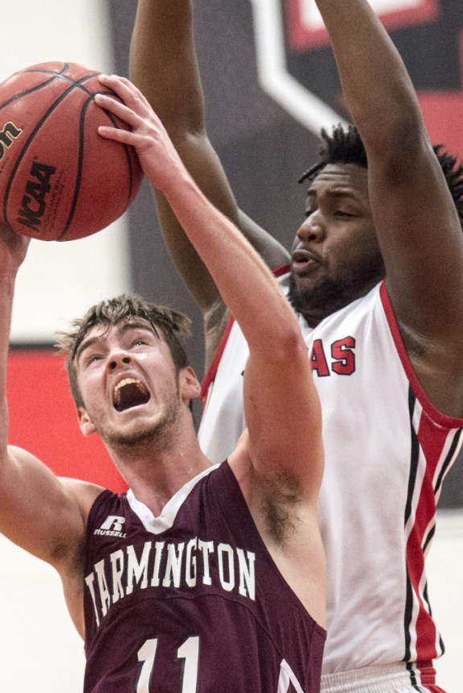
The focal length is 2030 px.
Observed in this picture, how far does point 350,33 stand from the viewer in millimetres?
4800

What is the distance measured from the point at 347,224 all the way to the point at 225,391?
0.56m

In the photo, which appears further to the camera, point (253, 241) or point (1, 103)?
point (253, 241)

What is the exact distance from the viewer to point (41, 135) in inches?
159

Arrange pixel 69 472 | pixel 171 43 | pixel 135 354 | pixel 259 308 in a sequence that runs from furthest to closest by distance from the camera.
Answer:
pixel 69 472
pixel 171 43
pixel 135 354
pixel 259 308

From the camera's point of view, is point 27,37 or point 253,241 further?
point 27,37

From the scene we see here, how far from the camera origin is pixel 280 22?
8111 millimetres

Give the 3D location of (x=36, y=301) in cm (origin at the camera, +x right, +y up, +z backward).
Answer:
(-77, 18, -799)

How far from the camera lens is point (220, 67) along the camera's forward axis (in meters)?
8.00

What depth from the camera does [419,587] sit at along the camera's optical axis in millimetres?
5004

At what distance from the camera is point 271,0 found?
8127 millimetres

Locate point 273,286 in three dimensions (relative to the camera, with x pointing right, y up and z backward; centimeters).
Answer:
(8, 12, -403)

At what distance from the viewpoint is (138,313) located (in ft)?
16.3

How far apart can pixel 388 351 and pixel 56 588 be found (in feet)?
8.90

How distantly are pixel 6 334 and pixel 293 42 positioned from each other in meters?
3.99

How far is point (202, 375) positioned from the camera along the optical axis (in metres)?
7.49

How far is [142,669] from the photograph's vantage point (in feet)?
13.3

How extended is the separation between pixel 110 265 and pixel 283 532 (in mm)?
3787

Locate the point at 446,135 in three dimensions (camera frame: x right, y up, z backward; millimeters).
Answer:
(841, 825, -7945)

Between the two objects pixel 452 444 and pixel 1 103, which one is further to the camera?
pixel 452 444

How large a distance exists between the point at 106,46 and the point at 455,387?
3.54 m

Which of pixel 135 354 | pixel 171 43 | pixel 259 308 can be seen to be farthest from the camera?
pixel 171 43

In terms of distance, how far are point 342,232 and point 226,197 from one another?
77 centimetres
